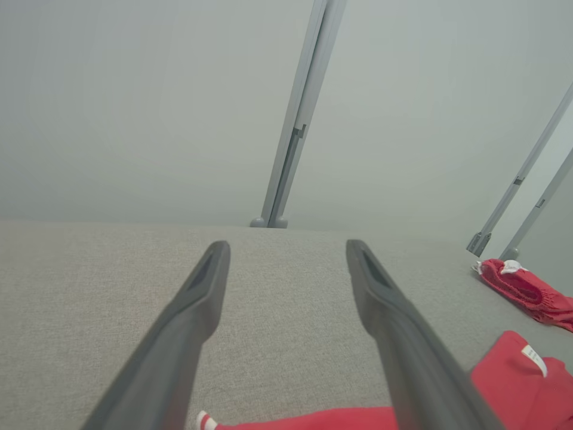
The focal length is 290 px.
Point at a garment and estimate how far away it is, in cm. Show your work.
Pixel: (554, 309)
Opposite edges: (528, 314), (547, 284)
Size in the image = √((547 - 528)² + (314 - 284)²) = 36 px
Real size ≈ 5.6 cm
Depth = focal length × real size / size in the image = 290 × 5.6 / 36 = 45.1 cm
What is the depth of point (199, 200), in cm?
68.0
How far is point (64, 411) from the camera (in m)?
0.178
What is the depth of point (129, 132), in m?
0.552
